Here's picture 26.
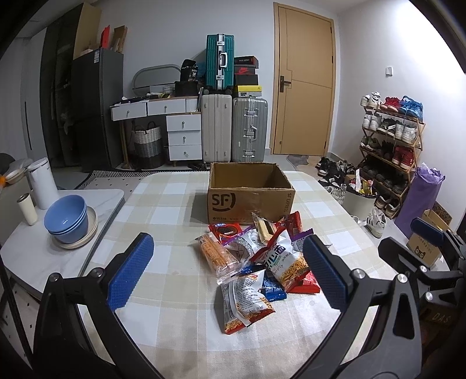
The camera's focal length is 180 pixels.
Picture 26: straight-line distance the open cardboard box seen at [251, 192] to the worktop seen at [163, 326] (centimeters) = 33
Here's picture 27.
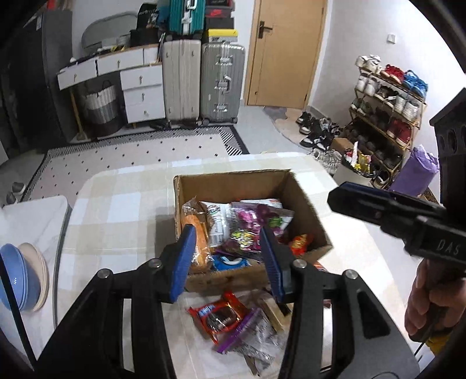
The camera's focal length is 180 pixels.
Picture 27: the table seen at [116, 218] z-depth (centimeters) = 33
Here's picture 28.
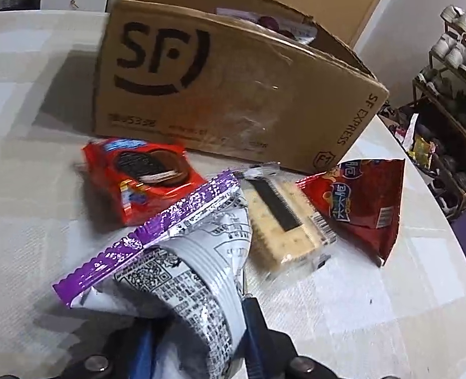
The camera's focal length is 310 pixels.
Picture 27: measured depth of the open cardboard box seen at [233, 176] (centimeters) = 30
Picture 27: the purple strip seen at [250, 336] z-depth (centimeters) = 18
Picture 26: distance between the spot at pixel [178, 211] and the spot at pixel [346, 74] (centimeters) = 264
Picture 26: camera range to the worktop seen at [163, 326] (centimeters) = 20
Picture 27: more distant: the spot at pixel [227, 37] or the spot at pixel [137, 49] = spot at pixel [227, 37]
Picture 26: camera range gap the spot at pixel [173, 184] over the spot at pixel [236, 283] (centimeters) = 38
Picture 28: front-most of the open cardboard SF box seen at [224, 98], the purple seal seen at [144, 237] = purple seal
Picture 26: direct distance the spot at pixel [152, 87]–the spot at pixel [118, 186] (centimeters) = 119
